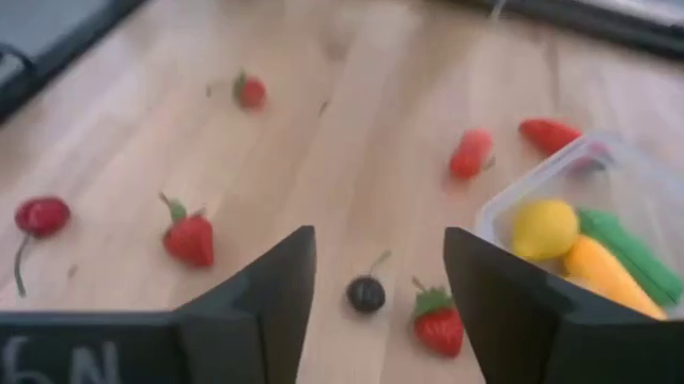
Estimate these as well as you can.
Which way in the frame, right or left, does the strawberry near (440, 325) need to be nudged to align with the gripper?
left
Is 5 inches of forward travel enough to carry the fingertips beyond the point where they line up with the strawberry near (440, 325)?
Yep.
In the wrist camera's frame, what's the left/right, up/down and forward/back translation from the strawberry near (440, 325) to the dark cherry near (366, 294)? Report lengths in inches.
left by 1.8; up by 0.7; forward by 0.3
